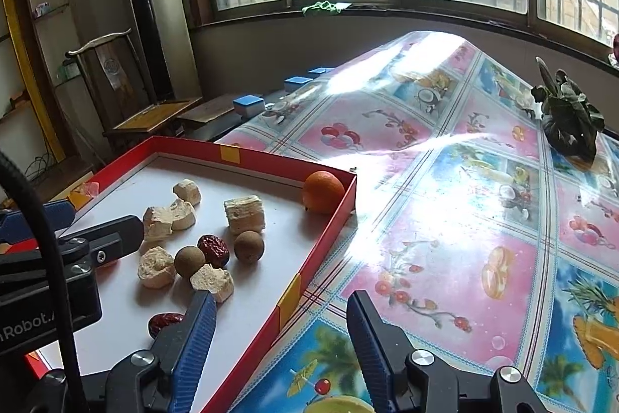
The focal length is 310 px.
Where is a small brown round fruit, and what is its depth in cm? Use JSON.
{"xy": [250, 245], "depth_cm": 21.0}
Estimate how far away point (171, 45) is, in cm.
158.7
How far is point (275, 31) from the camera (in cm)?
144.2
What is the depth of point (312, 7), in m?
1.22
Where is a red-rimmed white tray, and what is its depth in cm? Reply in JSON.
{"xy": [141, 179], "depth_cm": 33.4}
